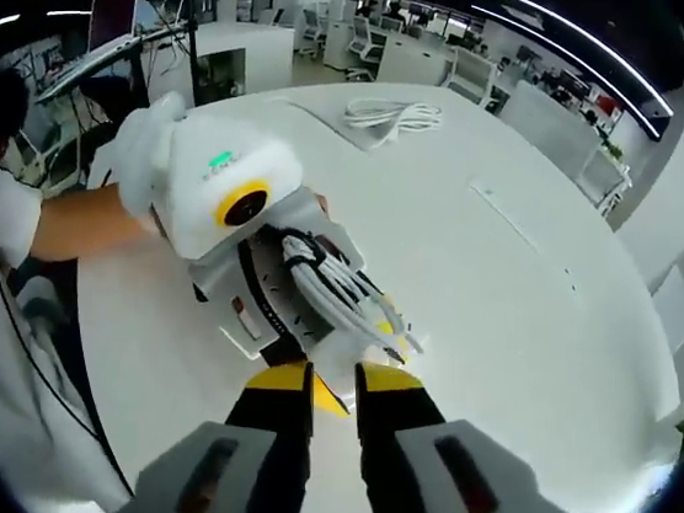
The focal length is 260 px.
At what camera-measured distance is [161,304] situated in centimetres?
19.8

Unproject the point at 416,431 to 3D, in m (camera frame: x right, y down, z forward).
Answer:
(0.022, 0.052, 0.062)

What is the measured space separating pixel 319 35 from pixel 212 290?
438.7 cm

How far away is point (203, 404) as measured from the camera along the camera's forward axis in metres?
0.159

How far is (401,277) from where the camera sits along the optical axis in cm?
26.1

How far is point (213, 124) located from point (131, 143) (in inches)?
1.54

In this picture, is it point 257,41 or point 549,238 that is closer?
point 549,238

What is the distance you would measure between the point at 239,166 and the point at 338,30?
12.836 feet

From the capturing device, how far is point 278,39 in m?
1.412

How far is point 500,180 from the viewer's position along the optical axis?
0.434m

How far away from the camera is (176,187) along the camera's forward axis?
8.4 centimetres

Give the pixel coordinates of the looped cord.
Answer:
(334, 282)

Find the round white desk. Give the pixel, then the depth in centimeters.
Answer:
(496, 242), 32.1 centimeters

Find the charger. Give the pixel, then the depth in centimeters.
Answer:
(338, 357), 13.5 centimeters

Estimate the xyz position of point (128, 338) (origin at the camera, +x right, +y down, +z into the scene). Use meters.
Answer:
(-0.195, 0.077, 0.170)

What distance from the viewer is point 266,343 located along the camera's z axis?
0.470 ft

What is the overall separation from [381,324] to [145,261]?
0.243 m

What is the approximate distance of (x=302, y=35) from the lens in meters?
2.981

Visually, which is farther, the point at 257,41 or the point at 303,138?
the point at 257,41

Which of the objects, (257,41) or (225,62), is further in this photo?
(225,62)
